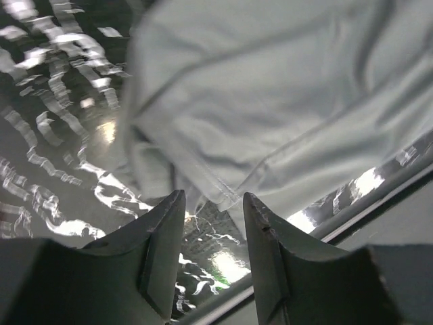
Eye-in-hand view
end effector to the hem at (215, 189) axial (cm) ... 7.5
